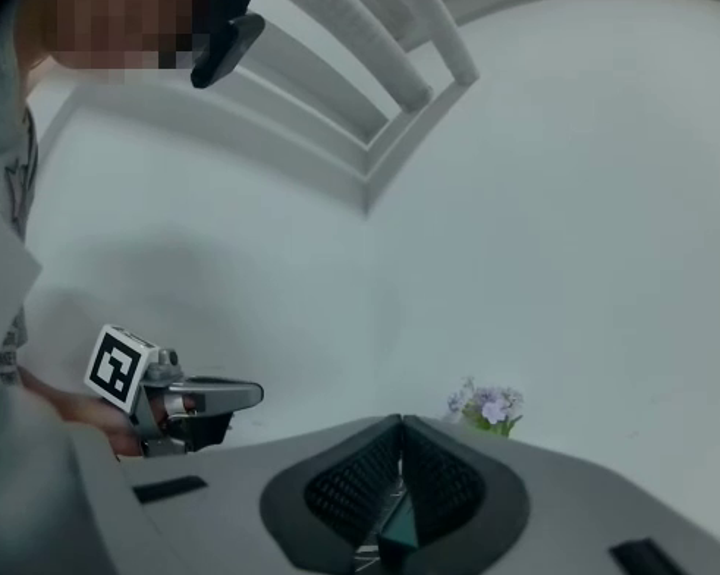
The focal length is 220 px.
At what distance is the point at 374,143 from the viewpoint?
2.891ft

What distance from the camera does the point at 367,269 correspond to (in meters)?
0.803

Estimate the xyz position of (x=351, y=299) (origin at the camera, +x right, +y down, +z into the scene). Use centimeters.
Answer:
(-3.0, 4.1, 73.2)

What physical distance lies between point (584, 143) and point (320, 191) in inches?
30.87

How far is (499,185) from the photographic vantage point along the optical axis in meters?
0.500

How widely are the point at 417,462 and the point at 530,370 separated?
1.609ft

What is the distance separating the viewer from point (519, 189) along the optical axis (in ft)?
1.508

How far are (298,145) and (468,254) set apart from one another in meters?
0.636

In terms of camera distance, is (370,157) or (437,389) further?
(370,157)

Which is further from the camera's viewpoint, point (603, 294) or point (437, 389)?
point (437, 389)

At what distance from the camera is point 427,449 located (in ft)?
0.248

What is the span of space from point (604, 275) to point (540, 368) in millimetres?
262

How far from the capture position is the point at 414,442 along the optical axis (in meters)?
0.087

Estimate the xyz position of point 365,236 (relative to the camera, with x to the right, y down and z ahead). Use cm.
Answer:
(1.9, -19.0, 83.0)

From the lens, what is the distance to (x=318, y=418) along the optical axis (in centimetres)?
56.7

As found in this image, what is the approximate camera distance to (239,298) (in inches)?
19.63

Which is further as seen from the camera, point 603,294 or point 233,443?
point 233,443

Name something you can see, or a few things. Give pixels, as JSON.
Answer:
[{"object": "box", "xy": [399, 521]}]
